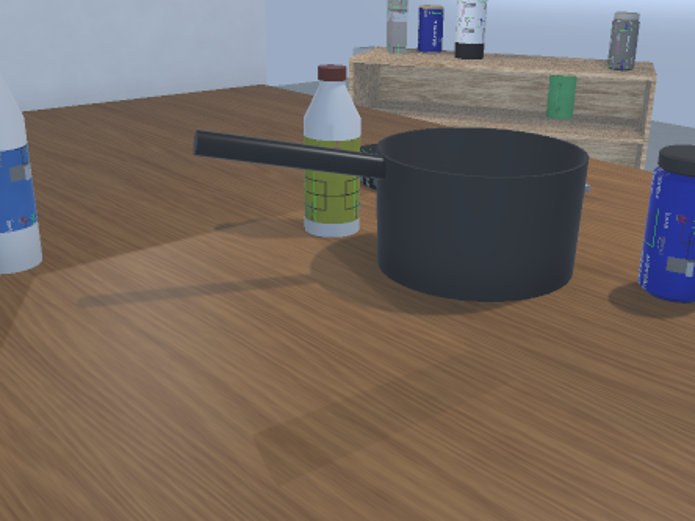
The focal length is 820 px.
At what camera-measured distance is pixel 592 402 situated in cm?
56.2

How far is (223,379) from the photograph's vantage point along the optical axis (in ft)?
1.95

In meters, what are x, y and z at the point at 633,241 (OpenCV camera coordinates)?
(0.310, -0.020, 0.871)

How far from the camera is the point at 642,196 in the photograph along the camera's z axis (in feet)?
3.38

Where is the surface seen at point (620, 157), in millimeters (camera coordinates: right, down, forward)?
(749, -283, 2202)

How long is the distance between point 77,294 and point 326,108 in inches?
11.85

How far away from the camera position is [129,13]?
5.100 ft

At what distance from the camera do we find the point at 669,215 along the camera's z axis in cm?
69.5

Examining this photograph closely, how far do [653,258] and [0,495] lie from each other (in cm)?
54.5

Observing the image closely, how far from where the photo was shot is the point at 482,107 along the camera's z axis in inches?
89.37

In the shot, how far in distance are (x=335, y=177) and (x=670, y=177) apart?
0.33m

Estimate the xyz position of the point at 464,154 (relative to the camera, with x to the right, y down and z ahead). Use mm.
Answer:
(125, -114, 869)

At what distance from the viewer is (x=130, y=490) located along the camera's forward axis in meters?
0.47

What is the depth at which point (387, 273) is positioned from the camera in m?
0.77

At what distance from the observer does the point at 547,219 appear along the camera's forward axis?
0.70 m
